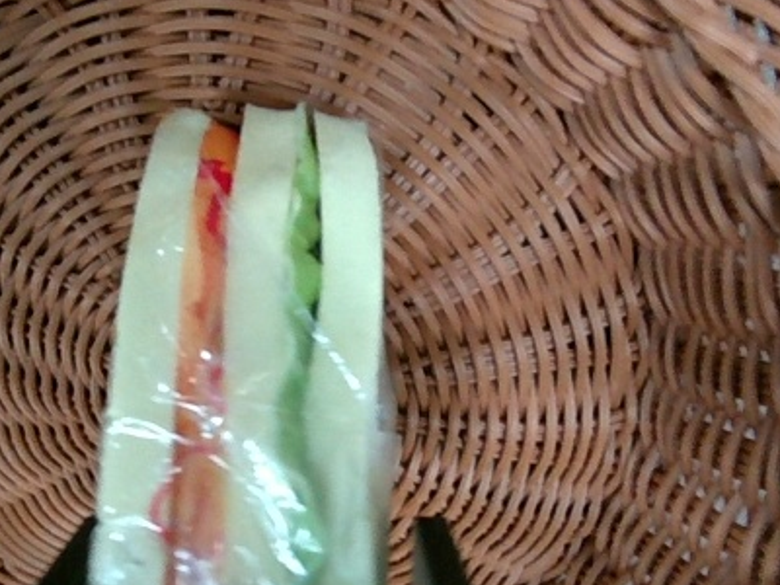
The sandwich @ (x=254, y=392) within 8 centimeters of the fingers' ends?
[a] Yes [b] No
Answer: a
